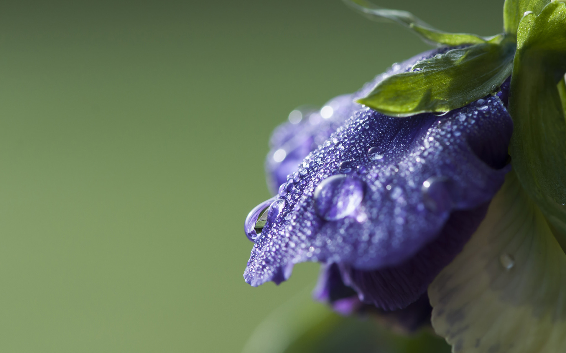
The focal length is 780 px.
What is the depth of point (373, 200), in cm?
5.9
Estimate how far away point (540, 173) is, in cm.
6.6
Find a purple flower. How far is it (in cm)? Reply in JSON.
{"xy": [377, 195], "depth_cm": 5.9}
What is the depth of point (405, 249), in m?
0.06
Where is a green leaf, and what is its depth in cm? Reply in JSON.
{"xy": [444, 80], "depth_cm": 6.6}
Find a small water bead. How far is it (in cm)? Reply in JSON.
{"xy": [338, 196], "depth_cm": 6.1}
